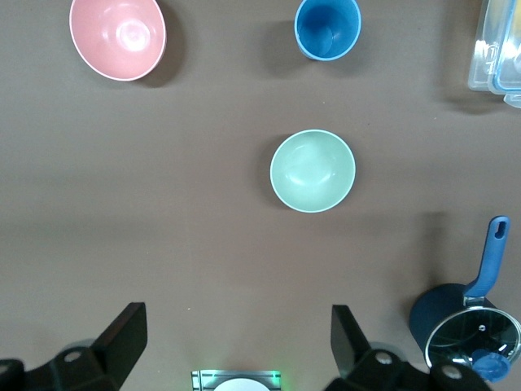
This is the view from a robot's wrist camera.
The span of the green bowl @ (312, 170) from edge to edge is 13.6 centimeters.
